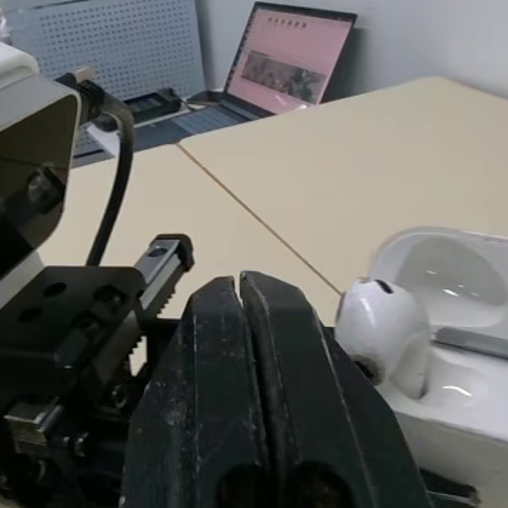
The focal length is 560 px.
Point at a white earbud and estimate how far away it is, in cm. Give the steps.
Pixel: (383, 328)
Edges: (337, 316), (429, 351)
Size in the image = sqrt((429 - 337)^2 + (351 - 316)^2) = 98 px
Physical size: about 1.7 cm
Depth = focal length * physical size / size in the image = 560 * 1.7 / 98 = 9.7 cm
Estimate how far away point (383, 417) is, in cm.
6.5
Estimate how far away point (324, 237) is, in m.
0.462
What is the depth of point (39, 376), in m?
0.119
